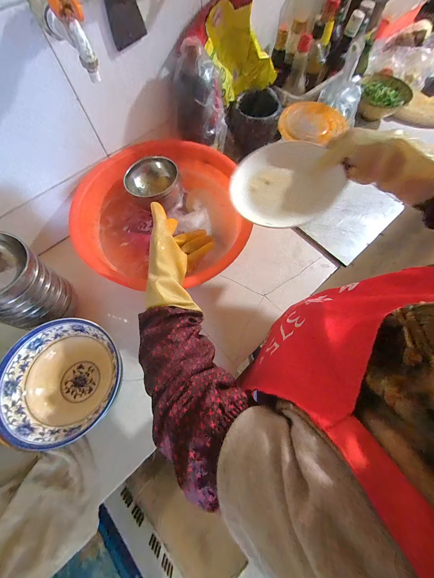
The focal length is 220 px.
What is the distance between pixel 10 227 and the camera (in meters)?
0.520

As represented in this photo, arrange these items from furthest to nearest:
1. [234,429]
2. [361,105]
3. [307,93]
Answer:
[361,105] > [307,93] > [234,429]

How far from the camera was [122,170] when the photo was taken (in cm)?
56.8

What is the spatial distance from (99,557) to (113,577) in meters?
0.076

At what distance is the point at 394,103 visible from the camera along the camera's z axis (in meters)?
0.686

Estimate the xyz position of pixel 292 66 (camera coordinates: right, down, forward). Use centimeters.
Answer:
(19.3, -56.7, 56.2)

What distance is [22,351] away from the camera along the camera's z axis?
1.389ft

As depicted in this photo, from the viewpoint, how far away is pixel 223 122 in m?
0.588

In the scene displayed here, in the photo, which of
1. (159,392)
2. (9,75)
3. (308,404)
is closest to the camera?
(308,404)

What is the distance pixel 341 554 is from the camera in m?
0.110

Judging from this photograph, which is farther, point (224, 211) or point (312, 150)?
point (224, 211)

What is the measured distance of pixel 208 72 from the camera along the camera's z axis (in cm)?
47.4

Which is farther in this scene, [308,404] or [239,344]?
[239,344]

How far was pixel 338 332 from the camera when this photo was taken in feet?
0.745

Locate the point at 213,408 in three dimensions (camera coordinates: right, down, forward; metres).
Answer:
(-0.003, 0.125, 0.229)

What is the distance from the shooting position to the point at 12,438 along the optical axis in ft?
1.174

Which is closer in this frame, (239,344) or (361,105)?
(239,344)

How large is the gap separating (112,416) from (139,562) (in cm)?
89.7

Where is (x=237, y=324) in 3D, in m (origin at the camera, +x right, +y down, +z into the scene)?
(0.054, 0.093, 0.574)

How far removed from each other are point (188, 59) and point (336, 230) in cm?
52.9

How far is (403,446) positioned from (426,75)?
1161mm

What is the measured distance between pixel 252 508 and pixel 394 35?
1337 millimetres

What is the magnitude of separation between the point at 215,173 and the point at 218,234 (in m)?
0.170
